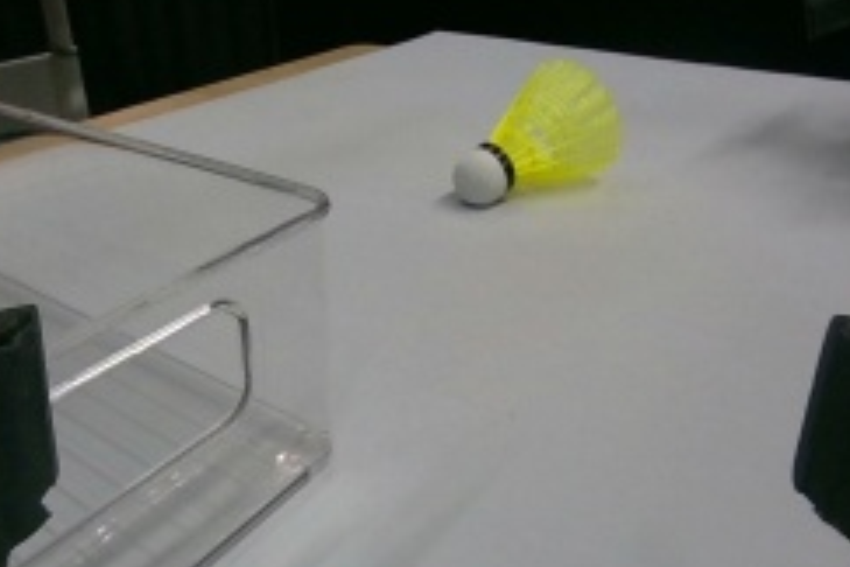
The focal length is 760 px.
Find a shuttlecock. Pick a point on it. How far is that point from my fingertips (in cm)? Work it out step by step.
Where the fingertips would meet: pixel (418, 362), depth ≈ 11.4 cm
Shuttlecock: pixel (550, 145), depth ≈ 37.0 cm
Ahead = object depth − fingertip depth = 37.0 − 11.4 = 25.6 cm
Right of the fingertips ≈ 8.7 cm
Down from the fingertips ≈ -8.9 cm
Straight-line distance = √(ahead² + right² + down²) = √(25.6² + 8.7² + (-8.9)²) = 28.5 cm
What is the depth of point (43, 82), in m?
1.720
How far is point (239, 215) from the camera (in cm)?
20.4
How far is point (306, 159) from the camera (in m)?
0.435
